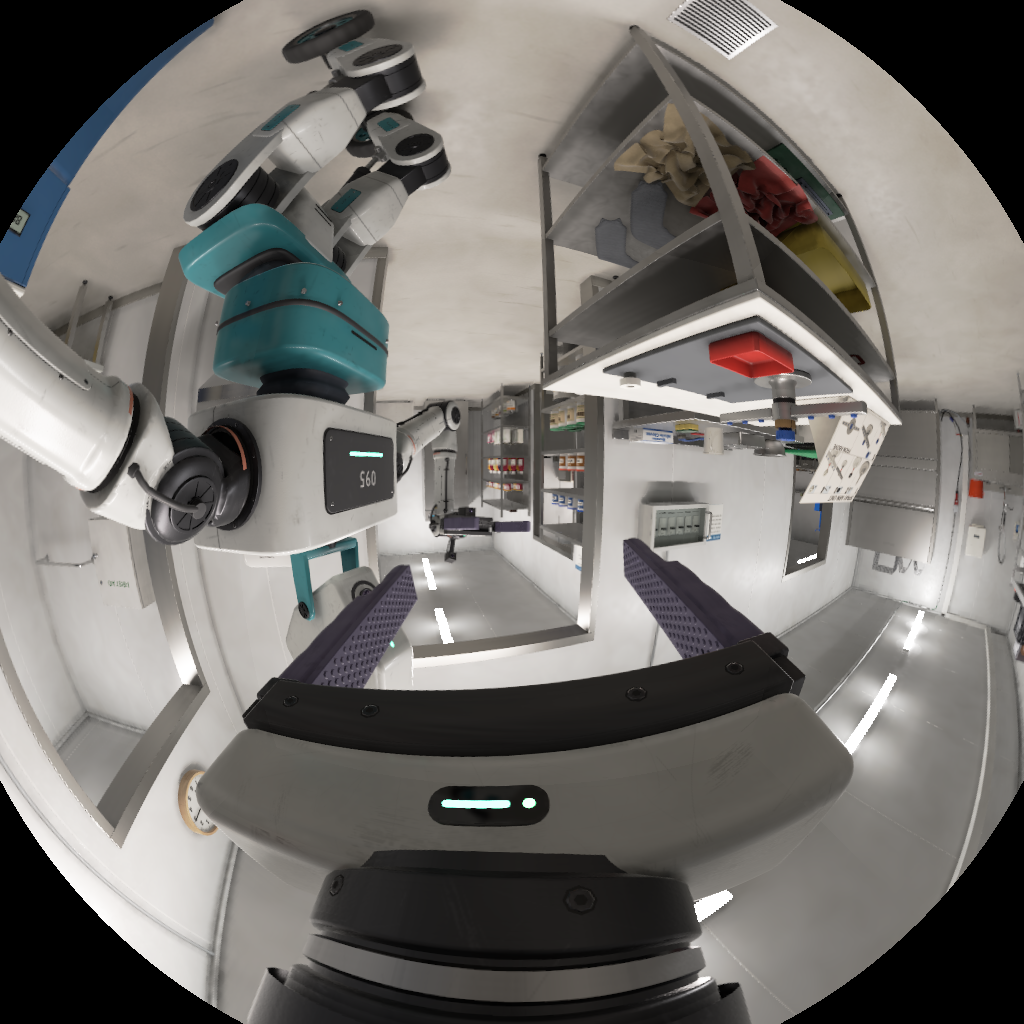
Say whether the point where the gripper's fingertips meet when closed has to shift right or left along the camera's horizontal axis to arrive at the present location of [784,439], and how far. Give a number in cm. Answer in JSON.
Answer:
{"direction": "right", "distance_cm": 48.9}

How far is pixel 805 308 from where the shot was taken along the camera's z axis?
0.42 metres

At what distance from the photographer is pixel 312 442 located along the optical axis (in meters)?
0.31

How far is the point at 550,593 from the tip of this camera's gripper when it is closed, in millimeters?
4157

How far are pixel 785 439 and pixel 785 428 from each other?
0.066 ft

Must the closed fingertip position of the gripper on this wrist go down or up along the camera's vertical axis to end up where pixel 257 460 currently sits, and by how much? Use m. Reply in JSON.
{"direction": "up", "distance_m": 0.084}

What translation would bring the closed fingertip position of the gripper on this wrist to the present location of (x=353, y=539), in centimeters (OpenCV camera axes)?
(-23.9, 0.5, 27.6)

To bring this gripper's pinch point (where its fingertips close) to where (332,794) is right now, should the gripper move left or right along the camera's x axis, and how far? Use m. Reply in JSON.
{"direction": "left", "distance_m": 0.034}

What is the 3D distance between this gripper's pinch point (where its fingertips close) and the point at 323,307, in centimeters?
35.9

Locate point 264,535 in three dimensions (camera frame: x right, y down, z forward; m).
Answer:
(-0.243, 0.023, 0.282)

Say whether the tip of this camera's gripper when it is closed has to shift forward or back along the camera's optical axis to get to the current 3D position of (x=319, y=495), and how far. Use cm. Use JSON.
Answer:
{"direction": "forward", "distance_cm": 12.2}

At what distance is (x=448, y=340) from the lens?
107.36 inches

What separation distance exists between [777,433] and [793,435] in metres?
0.03

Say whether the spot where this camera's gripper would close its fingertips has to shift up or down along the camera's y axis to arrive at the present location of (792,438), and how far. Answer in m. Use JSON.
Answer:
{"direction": "up", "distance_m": 0.167}

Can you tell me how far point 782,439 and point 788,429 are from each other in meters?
0.02

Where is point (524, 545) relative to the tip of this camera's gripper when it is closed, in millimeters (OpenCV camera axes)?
(180, 454, 4874)

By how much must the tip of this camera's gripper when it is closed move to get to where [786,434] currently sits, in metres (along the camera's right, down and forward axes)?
(0.486, -0.174, 0.271)

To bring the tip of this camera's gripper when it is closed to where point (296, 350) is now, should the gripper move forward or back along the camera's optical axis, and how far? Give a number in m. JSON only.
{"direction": "forward", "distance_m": 0.094}

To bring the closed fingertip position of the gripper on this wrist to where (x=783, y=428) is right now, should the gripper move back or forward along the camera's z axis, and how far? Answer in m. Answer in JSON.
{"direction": "forward", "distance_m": 0.277}

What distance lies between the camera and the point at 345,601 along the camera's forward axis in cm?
39.7
